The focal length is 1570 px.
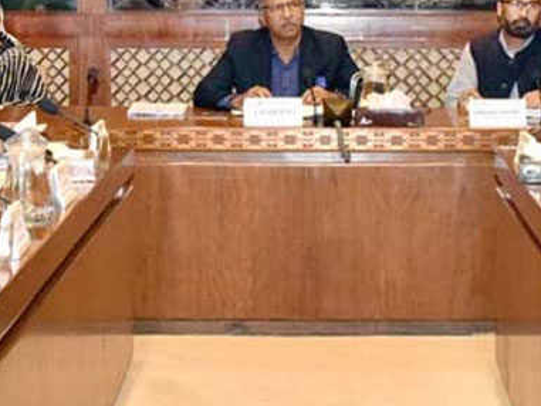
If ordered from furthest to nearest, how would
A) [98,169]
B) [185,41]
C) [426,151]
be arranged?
[185,41], [426,151], [98,169]

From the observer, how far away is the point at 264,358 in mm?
4938

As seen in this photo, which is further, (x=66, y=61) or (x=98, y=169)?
(x=66, y=61)

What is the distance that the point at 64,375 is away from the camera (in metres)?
3.46

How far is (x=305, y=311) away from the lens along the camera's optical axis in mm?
5146

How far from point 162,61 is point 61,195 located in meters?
4.10

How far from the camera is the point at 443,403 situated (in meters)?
4.51

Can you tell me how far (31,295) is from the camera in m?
3.04

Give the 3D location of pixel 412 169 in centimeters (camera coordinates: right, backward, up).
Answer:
(46, -503, 11)

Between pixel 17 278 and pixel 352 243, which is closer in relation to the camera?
pixel 17 278

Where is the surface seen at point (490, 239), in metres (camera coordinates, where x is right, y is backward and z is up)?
(0.71, -5.03, -0.12)

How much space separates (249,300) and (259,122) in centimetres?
58

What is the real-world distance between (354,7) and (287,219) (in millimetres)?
2839

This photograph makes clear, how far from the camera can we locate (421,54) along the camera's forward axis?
7.60 metres

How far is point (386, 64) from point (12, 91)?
2.08m

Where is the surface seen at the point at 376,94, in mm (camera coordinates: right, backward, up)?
(360, -5300, 367)

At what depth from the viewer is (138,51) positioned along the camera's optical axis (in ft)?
25.1

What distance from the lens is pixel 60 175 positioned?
3.62 metres

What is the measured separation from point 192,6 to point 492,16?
1.47 m

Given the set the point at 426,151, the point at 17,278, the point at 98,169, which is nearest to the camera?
the point at 17,278

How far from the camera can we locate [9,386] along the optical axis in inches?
109

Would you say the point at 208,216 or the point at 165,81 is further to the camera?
the point at 165,81

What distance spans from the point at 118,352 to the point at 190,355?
519 millimetres
